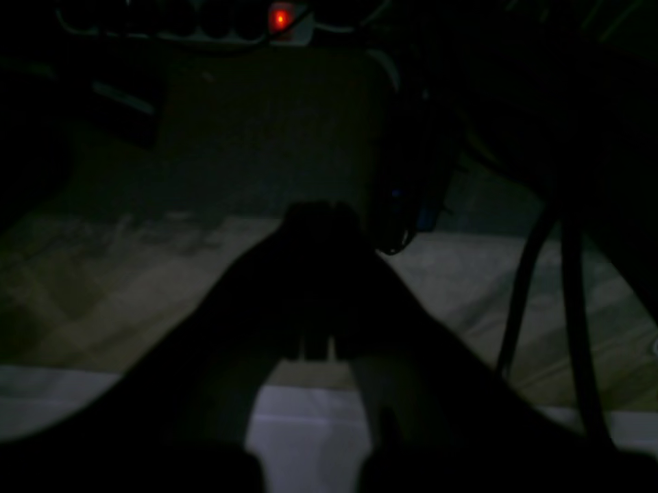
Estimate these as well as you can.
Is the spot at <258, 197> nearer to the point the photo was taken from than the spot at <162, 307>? yes
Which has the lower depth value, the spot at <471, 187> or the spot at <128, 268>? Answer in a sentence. Between the spot at <471, 187> and the spot at <128, 268>, the one closer to the camera is the spot at <471, 187>.
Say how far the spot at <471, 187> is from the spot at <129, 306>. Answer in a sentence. Between the spot at <471, 187> and the spot at <129, 306>, the distance is 77.2 centimeters.
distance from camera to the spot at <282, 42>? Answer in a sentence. The spot at <282, 42> lies at roughly 43.0 centimeters from the camera.
